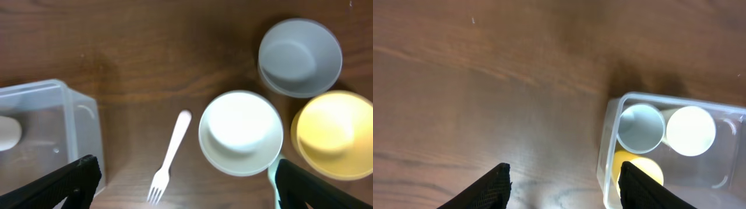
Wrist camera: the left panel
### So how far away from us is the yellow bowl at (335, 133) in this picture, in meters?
0.300

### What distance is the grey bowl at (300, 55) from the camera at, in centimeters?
32.0

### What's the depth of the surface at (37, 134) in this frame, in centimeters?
34.3

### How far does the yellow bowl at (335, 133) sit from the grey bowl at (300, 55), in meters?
0.139

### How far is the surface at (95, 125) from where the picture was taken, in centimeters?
33.4

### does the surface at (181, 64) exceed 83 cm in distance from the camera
no

